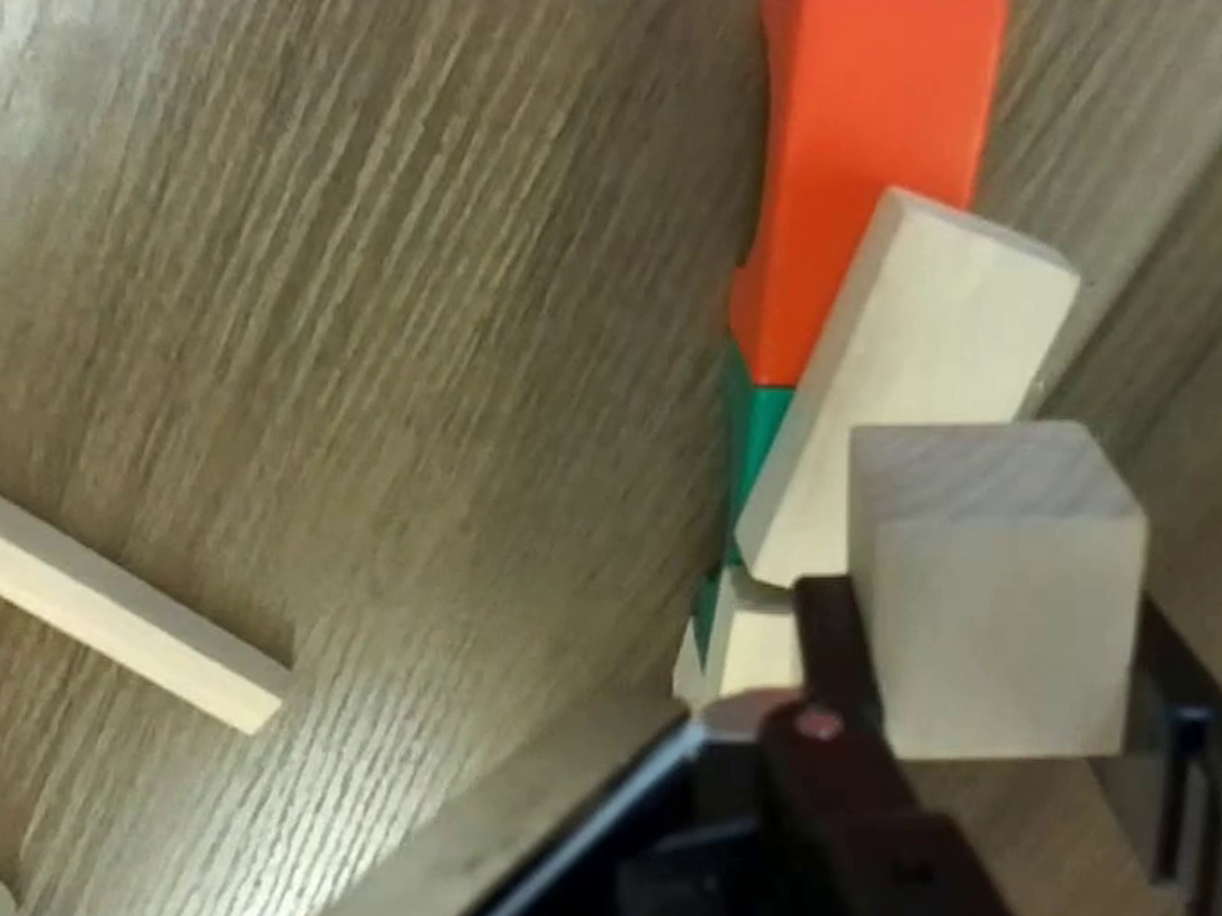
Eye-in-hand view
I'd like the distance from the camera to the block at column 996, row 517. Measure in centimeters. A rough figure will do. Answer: 14
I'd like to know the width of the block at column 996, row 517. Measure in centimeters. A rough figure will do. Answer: 3
